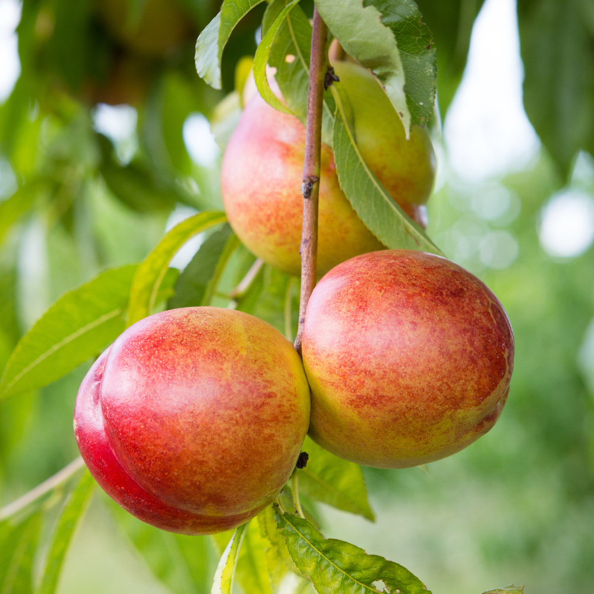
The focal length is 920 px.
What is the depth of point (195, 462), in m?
0.246
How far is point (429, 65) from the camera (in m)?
0.266
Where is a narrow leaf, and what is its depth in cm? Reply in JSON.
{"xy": [370, 188], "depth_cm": 30.6}
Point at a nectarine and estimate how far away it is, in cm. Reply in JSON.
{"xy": [193, 417], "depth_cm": 24.6}
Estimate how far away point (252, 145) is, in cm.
33.0
